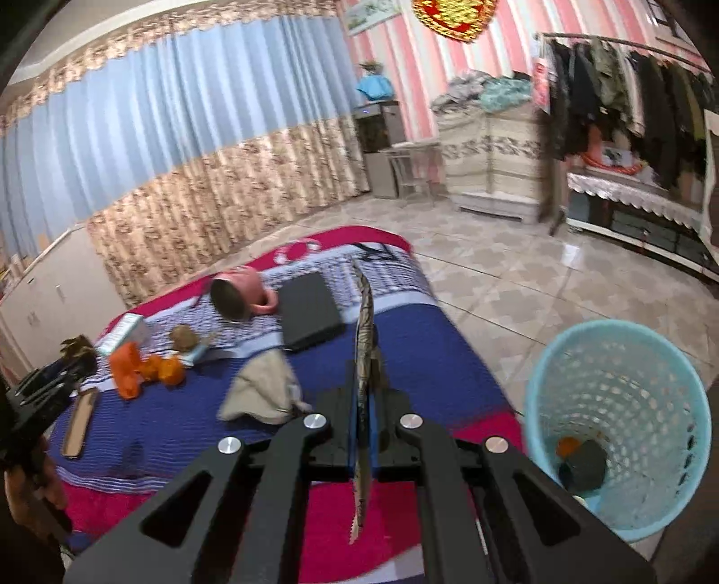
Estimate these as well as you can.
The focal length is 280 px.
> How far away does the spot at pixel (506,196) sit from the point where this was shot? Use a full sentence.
The estimated depth of the spot at pixel (506,196) from the camera is 1599 millimetres.
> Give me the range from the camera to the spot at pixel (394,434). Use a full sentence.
The range from the camera to the spot at pixel (394,434) is 70 millimetres.
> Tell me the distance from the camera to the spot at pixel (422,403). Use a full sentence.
The spot at pixel (422,403) lies at roughly 219 millimetres from the camera.
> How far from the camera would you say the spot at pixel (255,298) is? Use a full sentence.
The z-distance from the camera to the spot at pixel (255,298) is 385 millimetres.
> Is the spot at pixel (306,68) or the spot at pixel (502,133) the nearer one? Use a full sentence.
Of the spot at pixel (306,68) and the spot at pixel (502,133), nearest the camera position is the spot at pixel (502,133).
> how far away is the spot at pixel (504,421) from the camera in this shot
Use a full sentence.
The camera is separated from the spot at pixel (504,421) by 191 millimetres.
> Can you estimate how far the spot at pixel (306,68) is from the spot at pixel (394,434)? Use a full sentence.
The Euclidean distance from the spot at pixel (394,434) to the spot at pixel (306,68) measures 3051 millimetres.
